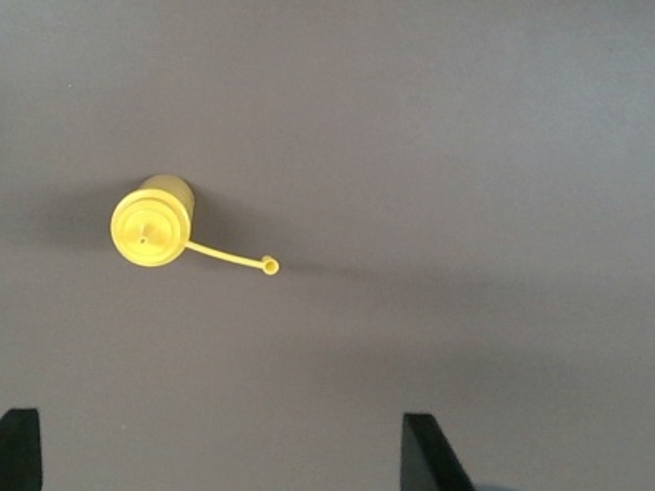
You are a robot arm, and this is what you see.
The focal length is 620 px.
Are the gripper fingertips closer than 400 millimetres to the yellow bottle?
yep
